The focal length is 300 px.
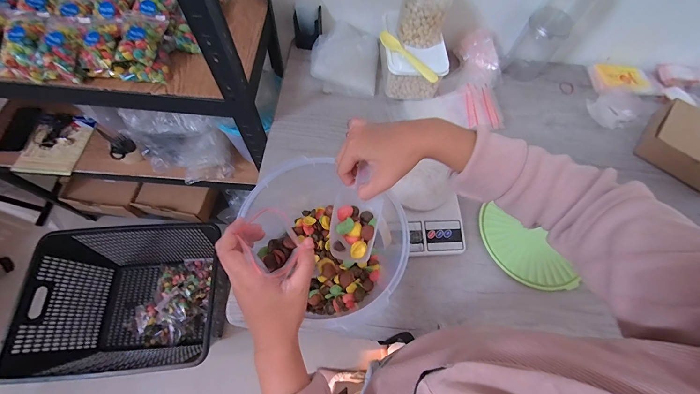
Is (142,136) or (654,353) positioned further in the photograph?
(142,136)

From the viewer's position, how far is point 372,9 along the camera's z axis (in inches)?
27.56

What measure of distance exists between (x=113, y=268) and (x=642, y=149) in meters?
1.754

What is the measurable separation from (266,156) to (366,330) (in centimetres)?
38.4

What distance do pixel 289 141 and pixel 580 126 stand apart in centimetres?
67.9

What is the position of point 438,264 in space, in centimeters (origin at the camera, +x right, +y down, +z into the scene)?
(15.9, 12.2, 53.3)

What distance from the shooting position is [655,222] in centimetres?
22.9

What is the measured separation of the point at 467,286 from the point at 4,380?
4.131 feet

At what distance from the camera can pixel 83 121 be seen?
955mm

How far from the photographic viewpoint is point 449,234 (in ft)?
1.793

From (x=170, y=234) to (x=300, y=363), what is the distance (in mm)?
1056

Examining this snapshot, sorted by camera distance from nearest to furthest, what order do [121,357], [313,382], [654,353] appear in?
[654,353], [313,382], [121,357]

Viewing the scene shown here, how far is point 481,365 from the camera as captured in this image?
21.6 cm

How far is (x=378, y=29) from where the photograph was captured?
729 mm

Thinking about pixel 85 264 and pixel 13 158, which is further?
pixel 85 264

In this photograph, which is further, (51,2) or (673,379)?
(51,2)

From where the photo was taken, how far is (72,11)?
1.811 feet

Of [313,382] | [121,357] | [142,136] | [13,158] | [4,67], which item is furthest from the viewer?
[121,357]

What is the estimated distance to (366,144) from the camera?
30.8cm

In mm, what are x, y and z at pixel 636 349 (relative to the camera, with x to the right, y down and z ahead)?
(192, 102, 198)

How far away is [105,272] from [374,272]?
4.136 ft

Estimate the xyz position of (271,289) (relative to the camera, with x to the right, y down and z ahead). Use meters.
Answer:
(-0.073, 0.086, 0.276)

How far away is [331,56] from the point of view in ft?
2.283
